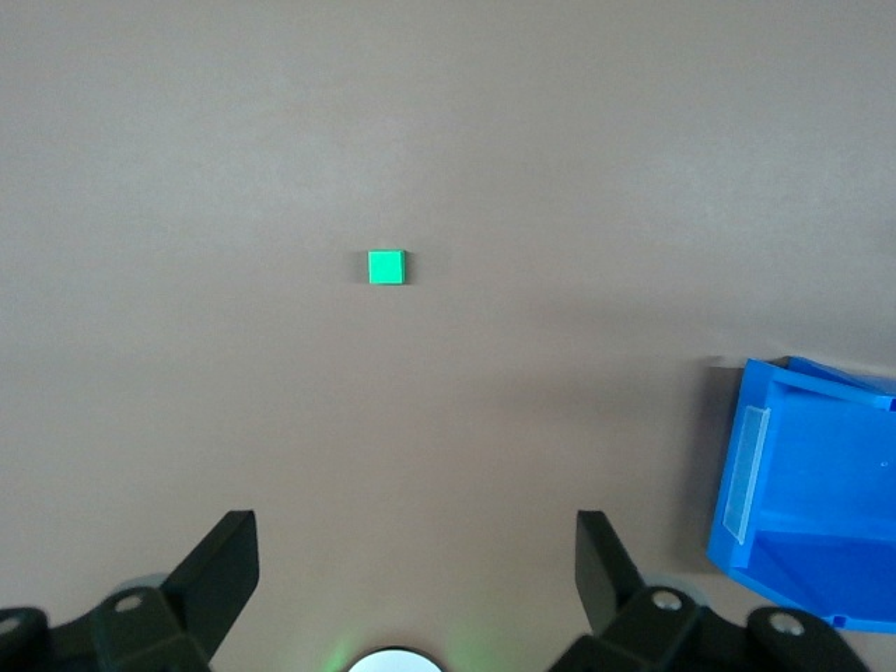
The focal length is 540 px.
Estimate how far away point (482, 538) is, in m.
0.675
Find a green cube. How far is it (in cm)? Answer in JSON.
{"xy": [387, 268], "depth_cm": 57.4}
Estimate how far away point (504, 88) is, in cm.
57.1
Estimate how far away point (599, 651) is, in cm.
8.5
